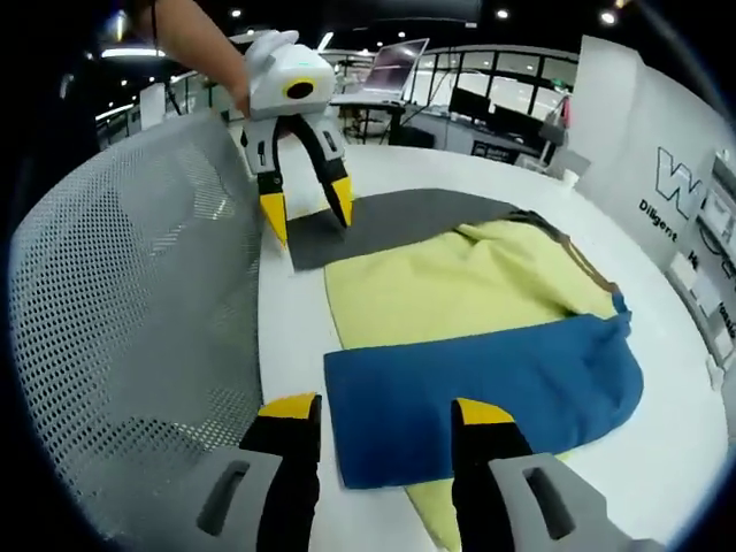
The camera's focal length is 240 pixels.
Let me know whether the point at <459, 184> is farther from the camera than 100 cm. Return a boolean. false
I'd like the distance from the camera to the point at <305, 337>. The camera is 16.1 cm from the point at <305, 337>.
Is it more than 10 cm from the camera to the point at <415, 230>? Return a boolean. true
